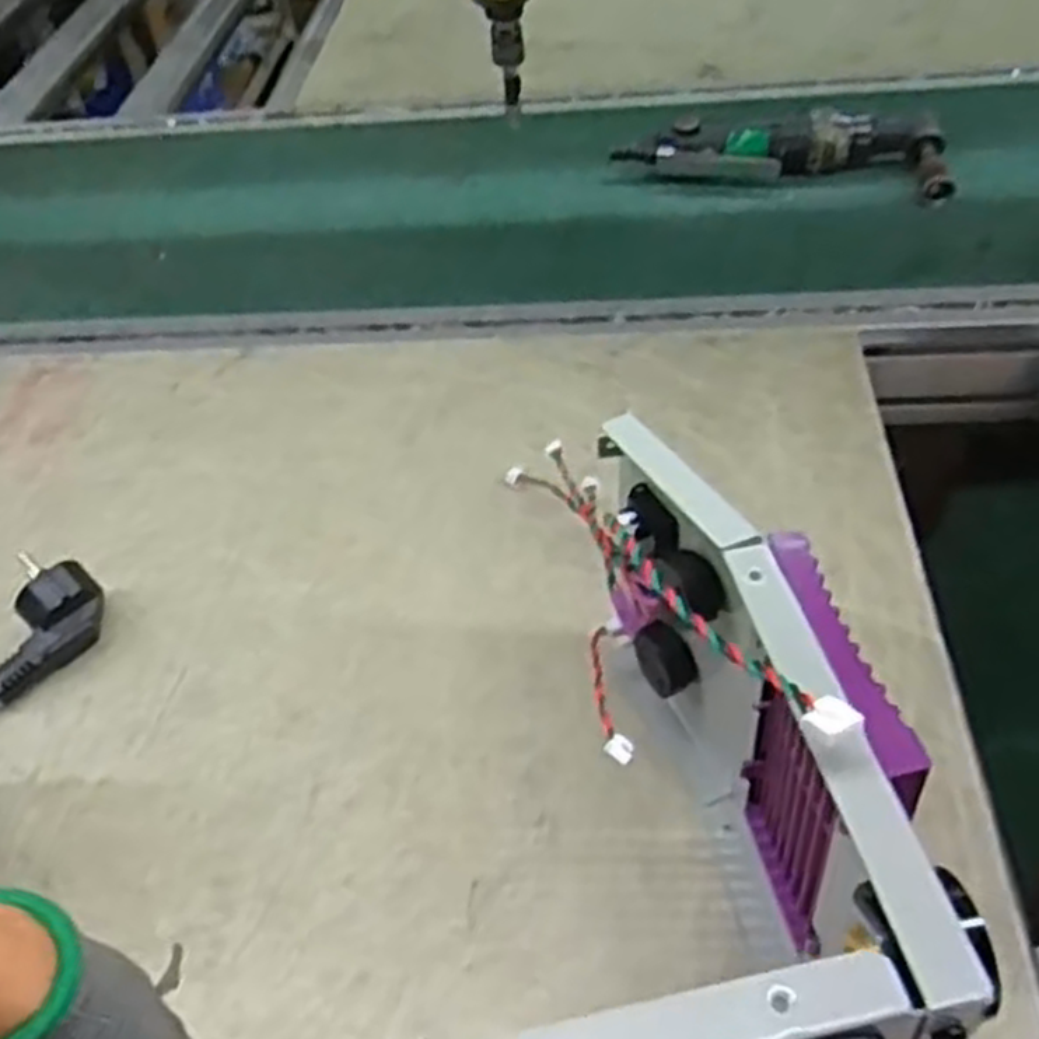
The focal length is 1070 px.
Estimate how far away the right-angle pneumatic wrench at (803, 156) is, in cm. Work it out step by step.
Edge pixels: (609, 154), (954, 182)
Actual size across the view ≈ 25.6 cm
Size in the image = √((954 − 609)² + (182 − 154)²) = 346 px
Depth = focal length × actual size ÷ size in the image = 1070 × 25.6 ÷ 346 = 79.2 cm
